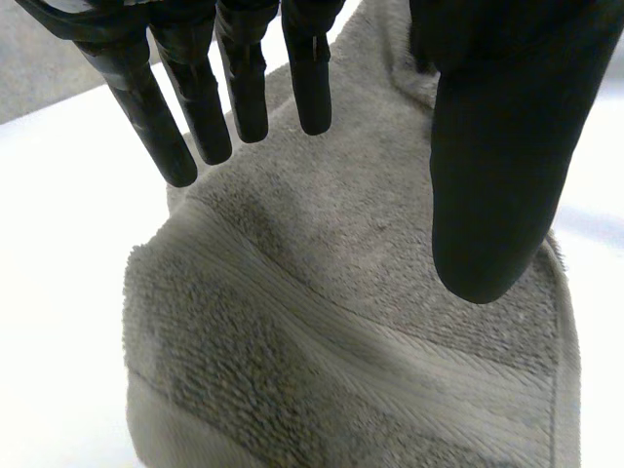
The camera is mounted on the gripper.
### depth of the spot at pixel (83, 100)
Estimated at 66.3 centimeters.

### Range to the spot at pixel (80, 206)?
48.5 centimeters, roughly.

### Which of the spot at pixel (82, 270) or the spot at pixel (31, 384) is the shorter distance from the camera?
The spot at pixel (31, 384) is nearer.

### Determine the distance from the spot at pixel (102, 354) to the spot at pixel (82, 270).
About 11.4 centimeters.

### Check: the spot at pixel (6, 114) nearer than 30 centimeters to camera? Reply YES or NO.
NO

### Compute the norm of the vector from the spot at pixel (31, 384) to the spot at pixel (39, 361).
approx 2.2 centimeters

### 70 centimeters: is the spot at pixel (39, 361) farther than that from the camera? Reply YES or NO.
NO

